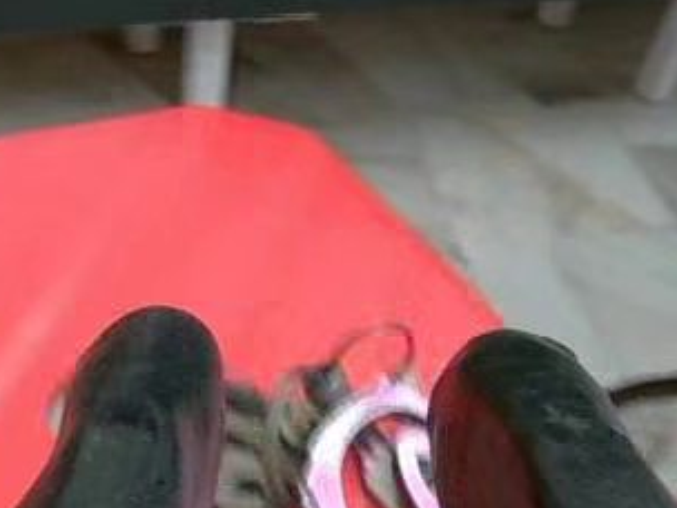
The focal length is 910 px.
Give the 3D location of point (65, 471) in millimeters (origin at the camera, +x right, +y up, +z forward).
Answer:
(-20, -16, 65)

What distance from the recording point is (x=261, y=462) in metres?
0.231

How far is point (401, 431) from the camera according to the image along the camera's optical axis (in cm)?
24.5

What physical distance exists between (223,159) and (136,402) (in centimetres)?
28.0

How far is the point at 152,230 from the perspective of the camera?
30.8cm

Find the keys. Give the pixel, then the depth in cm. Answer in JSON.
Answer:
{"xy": [350, 469], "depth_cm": 23.6}

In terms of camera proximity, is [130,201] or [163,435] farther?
[130,201]

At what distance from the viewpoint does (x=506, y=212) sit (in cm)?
119.1

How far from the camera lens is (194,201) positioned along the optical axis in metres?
0.325

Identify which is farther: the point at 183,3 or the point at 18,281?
the point at 183,3

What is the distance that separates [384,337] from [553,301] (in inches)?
31.83

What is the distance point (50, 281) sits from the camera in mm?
277

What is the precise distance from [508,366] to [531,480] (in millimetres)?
19

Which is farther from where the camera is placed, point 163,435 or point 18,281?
point 18,281

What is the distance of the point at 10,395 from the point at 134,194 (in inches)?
4.02

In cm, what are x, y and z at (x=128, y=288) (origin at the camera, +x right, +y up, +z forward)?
(-6.7, -1.1, 28.3)

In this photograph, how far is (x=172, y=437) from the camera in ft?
0.234

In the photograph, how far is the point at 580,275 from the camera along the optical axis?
3.658ft
